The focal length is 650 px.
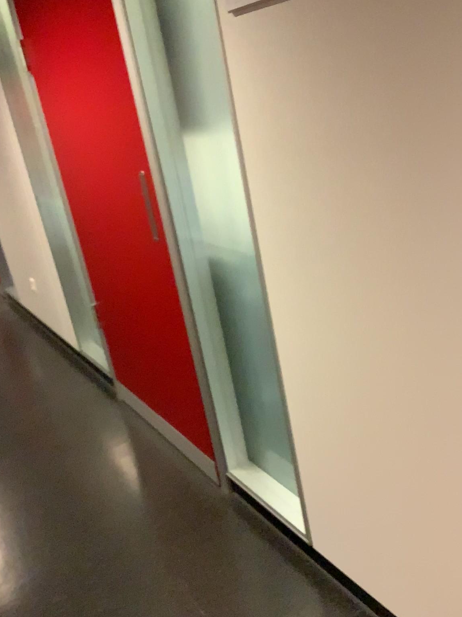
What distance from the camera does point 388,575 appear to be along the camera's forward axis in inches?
60.9

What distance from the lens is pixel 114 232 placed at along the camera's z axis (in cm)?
234

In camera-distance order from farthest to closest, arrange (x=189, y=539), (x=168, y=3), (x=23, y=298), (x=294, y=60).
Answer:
(x=23, y=298)
(x=189, y=539)
(x=168, y=3)
(x=294, y=60)

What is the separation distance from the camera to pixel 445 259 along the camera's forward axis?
105 cm

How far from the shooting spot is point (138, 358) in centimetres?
260

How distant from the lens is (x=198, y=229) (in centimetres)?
196

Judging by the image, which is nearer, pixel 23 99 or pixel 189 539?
pixel 189 539

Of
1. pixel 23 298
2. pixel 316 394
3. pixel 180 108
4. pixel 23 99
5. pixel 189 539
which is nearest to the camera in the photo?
pixel 316 394

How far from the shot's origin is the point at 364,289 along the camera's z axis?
125 centimetres

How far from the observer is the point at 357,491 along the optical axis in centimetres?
153

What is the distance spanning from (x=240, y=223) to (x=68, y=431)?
5.18 ft

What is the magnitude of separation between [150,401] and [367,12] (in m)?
1.95

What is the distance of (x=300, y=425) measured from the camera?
1.65 metres

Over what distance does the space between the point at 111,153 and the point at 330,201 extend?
1098mm

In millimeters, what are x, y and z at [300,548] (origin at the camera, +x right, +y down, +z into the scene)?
(206, 707, 1935)

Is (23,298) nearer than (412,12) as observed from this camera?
No

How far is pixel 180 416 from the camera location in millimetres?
2426

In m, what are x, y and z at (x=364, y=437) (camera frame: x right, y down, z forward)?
(0.29, 0.28, 1.43)

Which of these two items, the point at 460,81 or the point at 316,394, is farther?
the point at 316,394

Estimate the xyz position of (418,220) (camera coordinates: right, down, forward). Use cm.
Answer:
(31, -15, 107)

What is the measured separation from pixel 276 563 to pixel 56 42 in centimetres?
184

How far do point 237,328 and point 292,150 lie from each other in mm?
812

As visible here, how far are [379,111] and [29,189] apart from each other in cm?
253
